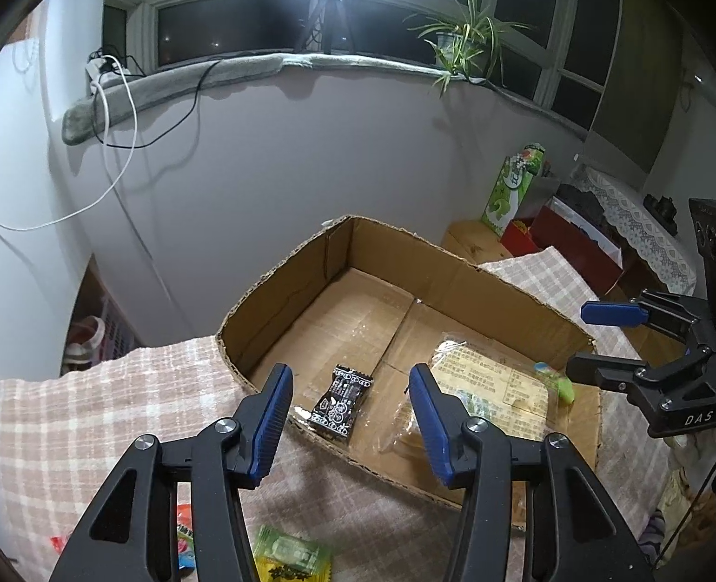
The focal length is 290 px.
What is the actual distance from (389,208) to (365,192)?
3.58 inches

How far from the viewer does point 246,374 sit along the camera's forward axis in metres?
0.193

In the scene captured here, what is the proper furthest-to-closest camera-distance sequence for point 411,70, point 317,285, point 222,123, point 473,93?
point 473,93 > point 411,70 > point 222,123 > point 317,285

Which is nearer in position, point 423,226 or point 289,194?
point 289,194

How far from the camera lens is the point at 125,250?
471 mm

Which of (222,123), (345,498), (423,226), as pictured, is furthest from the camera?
(423,226)

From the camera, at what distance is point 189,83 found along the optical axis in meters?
0.317

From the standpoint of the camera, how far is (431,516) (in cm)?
14.5

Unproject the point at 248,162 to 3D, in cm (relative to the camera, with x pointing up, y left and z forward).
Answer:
(24.7, 20.7, 48.0)

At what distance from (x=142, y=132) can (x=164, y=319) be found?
0.505 meters

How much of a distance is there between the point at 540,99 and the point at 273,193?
201.4 cm

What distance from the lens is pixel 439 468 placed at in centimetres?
7.0

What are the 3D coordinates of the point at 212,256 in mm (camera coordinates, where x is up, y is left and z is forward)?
(81, 332, 593)

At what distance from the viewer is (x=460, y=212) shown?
817mm

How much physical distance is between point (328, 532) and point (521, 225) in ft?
2.822

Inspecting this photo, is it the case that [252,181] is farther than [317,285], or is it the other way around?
[252,181]

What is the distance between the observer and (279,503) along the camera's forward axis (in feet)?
0.464

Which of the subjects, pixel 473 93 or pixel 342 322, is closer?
pixel 342 322

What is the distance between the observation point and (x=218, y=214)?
0.529 m

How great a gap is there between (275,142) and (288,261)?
1.293 ft

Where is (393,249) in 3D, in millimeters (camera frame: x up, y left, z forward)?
(37, -31, 250)

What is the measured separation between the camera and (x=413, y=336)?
0.239 metres

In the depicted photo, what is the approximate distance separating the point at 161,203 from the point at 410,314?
0.517m
